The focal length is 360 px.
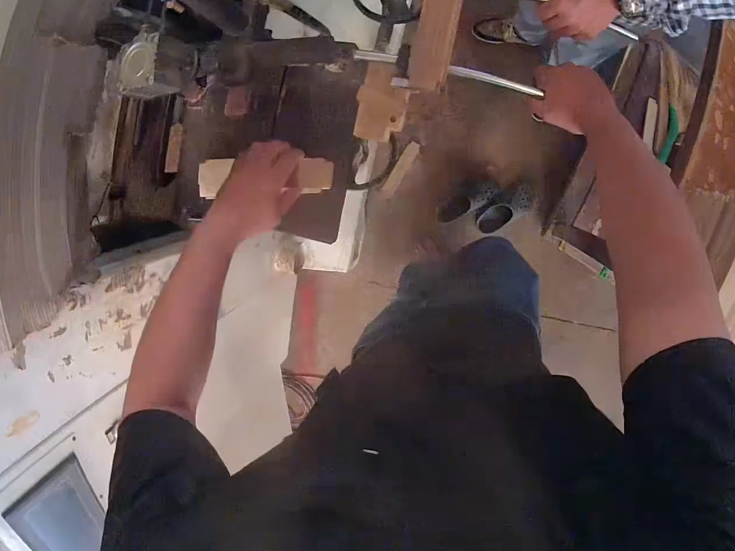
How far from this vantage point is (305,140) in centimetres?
50.7

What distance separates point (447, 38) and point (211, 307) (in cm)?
46.6

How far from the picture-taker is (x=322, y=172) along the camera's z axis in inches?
20.39

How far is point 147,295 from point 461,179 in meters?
1.048

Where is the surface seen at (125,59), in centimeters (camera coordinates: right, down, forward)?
(-33.7, -29.4, 33.9)

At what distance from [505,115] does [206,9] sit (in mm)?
1113

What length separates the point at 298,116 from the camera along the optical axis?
499 mm

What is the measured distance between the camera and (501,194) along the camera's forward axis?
3.888 feet

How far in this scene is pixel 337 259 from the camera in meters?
1.258

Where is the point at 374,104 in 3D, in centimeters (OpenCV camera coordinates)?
(0.8, -24.5, 46.9)

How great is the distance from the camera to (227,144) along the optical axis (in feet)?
1.762

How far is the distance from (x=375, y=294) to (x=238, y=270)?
2.323 feet

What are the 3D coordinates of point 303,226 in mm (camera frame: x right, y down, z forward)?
(-96, -74, 529)

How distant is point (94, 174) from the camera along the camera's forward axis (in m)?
1.135

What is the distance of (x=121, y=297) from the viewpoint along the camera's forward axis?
0.464m

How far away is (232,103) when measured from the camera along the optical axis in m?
0.517
